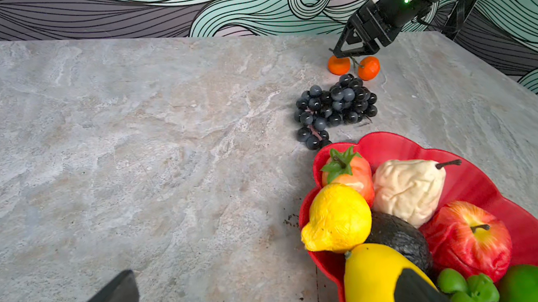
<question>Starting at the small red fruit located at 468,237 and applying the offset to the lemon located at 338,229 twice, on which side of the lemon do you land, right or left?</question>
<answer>left</answer>
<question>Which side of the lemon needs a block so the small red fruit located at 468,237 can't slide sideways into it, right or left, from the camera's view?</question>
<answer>right</answer>
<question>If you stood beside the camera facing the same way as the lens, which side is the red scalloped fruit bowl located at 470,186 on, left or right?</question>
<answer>right</answer>
